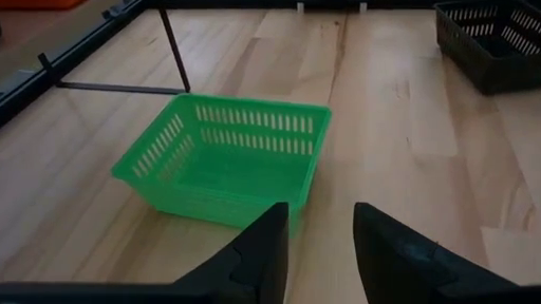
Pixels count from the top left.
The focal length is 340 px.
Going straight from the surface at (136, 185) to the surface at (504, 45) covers 502 millimetres.
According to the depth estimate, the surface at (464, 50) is 405 millimetres from the camera.
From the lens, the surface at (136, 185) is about 278 millimetres away.
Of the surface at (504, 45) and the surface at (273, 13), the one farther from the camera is the surface at (273, 13).
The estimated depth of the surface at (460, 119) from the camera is 359 millimetres.
